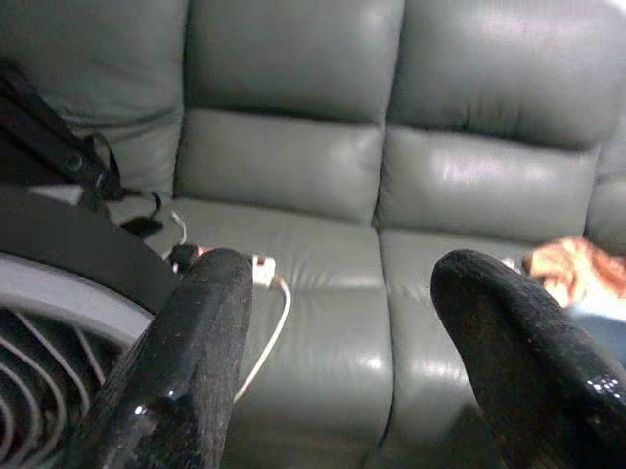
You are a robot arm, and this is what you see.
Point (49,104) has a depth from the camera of 37.1 inches.
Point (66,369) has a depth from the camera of 8.5 inches.
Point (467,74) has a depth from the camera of 35.2 inches.
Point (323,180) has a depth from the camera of 37.6 inches.
